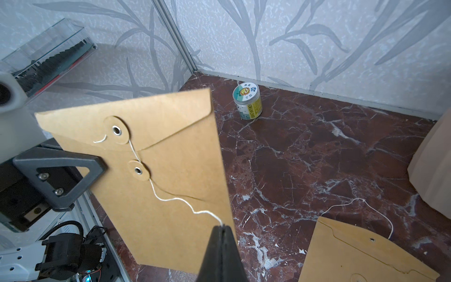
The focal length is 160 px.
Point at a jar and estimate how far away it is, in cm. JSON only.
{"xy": [246, 92], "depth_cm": 49.5}
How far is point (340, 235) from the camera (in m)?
0.323
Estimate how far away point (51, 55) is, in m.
0.450
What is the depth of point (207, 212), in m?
0.155
